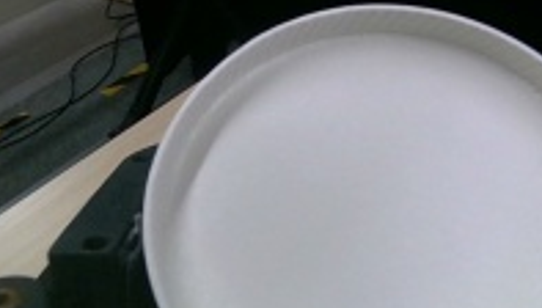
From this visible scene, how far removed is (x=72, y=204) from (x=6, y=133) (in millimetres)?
1351

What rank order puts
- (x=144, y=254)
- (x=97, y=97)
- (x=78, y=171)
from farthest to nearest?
(x=97, y=97), (x=78, y=171), (x=144, y=254)

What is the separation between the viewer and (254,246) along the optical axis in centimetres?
7.7

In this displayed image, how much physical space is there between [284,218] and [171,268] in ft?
0.051

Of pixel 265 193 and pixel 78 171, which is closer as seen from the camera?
pixel 265 193

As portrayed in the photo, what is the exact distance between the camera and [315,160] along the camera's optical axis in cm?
8.1

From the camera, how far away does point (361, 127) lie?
0.083 metres

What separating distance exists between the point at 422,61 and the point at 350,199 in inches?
0.93

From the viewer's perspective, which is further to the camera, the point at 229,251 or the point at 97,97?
the point at 97,97

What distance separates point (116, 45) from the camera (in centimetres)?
209.2

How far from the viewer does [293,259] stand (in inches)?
2.98

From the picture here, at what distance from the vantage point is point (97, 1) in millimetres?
2223

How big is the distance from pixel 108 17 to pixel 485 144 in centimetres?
222.2

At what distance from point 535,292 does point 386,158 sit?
0.025 metres

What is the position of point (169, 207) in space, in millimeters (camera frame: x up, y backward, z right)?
(-7, -78, -13)

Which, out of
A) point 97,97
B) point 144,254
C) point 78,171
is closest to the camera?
point 144,254

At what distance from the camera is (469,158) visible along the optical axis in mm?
81

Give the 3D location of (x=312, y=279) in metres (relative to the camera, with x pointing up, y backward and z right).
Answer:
(-0.016, -0.075, 0.005)

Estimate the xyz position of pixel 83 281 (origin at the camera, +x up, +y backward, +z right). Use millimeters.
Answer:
(-15, -74, -22)

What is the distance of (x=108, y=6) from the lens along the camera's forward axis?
7.272 ft

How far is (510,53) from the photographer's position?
0.083 meters

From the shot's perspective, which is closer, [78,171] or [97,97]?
[78,171]
